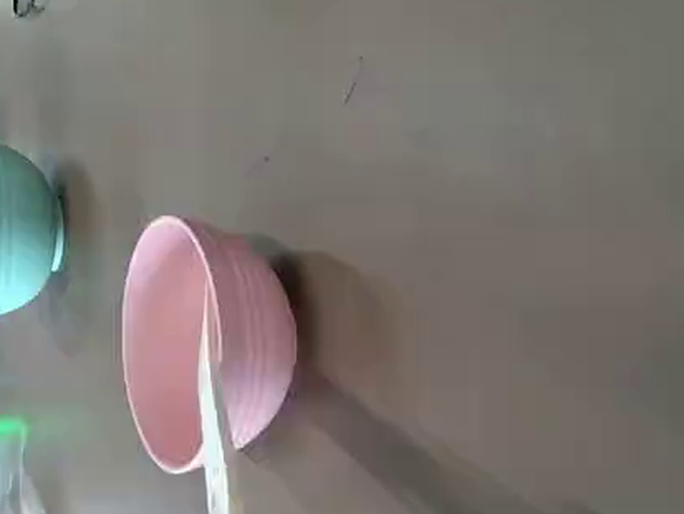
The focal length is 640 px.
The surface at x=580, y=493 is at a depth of 7.4 inches.
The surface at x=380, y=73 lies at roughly 10.5 inches from the camera.
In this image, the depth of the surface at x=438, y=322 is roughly 9.3 inches.
